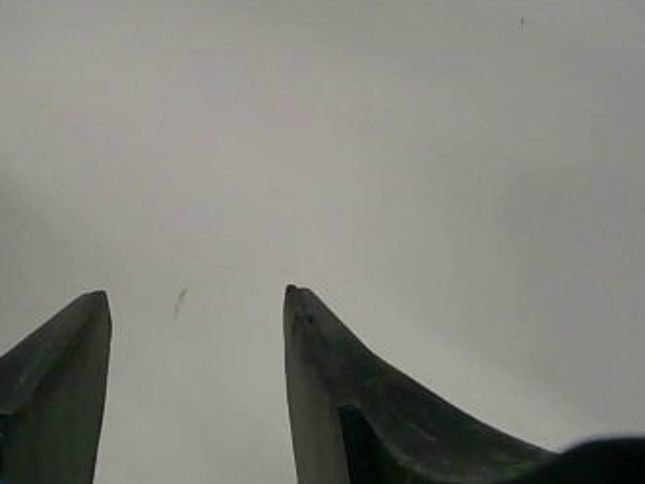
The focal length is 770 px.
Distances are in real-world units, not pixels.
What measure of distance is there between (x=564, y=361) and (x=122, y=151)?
0.25m

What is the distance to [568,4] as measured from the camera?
0.28m

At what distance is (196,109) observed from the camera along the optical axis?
37.4 centimetres

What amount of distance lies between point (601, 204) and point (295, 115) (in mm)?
136

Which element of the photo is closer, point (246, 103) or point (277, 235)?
point (277, 235)

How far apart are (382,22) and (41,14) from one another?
266mm

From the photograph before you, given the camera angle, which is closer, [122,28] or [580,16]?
[580,16]

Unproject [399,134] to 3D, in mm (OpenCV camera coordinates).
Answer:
(30, -43, 307)

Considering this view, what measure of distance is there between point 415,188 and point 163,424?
14.8cm

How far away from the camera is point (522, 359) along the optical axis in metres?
0.26

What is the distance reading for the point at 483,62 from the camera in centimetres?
29.6

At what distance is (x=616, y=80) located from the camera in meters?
0.27

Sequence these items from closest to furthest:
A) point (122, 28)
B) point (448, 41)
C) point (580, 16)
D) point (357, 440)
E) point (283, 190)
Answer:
point (357, 440) → point (580, 16) → point (448, 41) → point (283, 190) → point (122, 28)

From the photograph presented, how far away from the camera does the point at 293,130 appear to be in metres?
0.34

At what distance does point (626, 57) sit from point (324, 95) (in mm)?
120

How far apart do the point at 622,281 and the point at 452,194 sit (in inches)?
2.61

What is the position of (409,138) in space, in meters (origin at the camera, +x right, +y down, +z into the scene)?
(0.033, -0.041, 0.304)

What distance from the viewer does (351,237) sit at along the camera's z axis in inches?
12.02

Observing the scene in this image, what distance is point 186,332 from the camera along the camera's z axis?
0.34 m

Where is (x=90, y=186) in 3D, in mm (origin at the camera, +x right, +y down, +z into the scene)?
(-126, -30, 402)

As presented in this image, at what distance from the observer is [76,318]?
0.12 meters

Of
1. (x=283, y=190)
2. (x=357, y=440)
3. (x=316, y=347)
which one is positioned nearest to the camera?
(x=357, y=440)

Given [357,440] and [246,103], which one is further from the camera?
[246,103]
